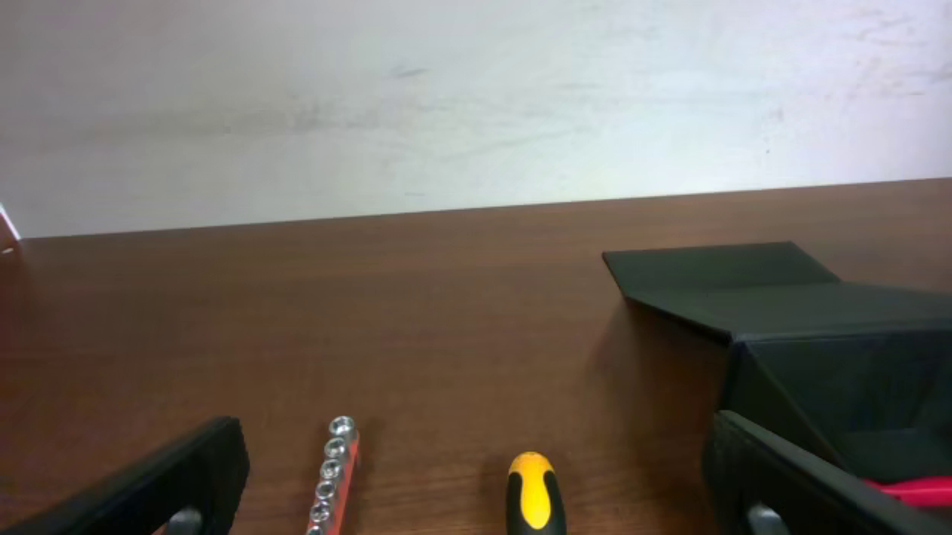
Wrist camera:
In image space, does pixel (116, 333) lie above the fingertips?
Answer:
yes
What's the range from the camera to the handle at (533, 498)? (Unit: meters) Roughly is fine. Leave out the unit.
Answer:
0.23
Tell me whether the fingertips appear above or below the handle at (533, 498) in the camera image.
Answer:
above
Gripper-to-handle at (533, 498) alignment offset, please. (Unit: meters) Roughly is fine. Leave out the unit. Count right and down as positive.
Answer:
(+0.03, +0.13)
